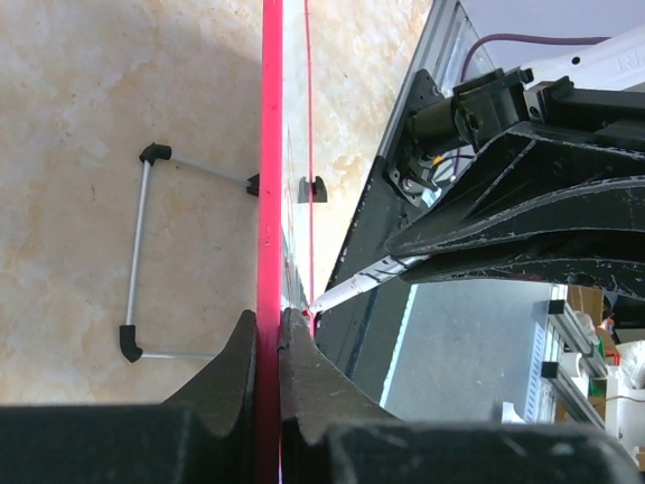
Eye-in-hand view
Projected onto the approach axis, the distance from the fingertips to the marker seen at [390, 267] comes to 0.066 m.
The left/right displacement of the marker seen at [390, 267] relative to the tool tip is 0.057 m right.
